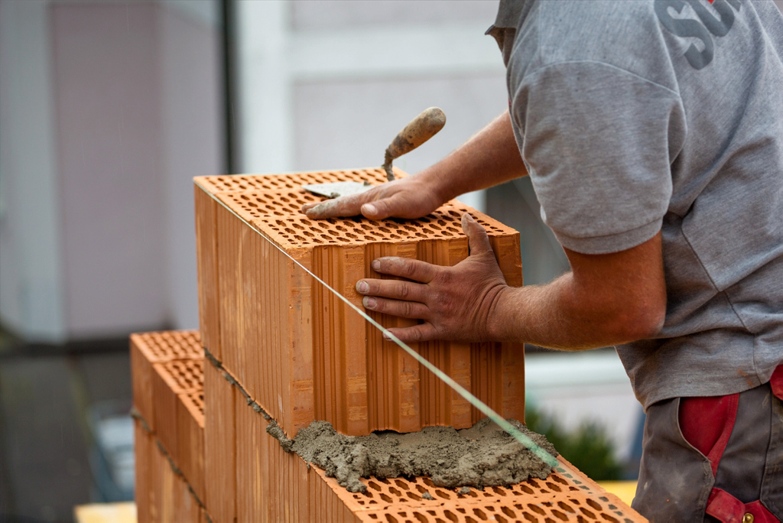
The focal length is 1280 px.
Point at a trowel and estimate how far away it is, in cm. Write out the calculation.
Pixel: (393, 153)
Edges: (320, 195), (445, 113)
Apparent size = √((445 − 320)² + (195 − 113)²) = 149 px
True size ≈ 21.1 cm
Depth = focal length × true size / apparent size = 1280 × 21.1 / 149 = 181.3 cm
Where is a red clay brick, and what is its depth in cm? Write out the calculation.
Pixel: (323, 329)
Edges: (200, 232), (522, 414)
Apparent size = √((522 − 200)² + (414 − 232)²) = 370 px
True size ≈ 47.7 cm
Depth = focal length × true size / apparent size = 1280 × 47.7 / 370 = 165.0 cm
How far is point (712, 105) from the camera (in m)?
1.456
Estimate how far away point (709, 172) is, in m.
1.479
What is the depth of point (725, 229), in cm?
149.2
